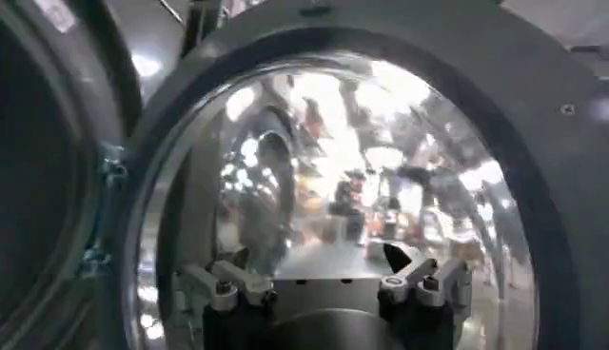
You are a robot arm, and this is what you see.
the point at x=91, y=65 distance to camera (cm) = 37.9
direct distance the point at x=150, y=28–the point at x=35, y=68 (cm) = 15.9
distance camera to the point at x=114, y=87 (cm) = 40.7
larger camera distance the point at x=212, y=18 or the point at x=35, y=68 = point at x=212, y=18
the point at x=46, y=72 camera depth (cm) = 34.6
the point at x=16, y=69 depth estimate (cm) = 32.8
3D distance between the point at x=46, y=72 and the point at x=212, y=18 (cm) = 31.6
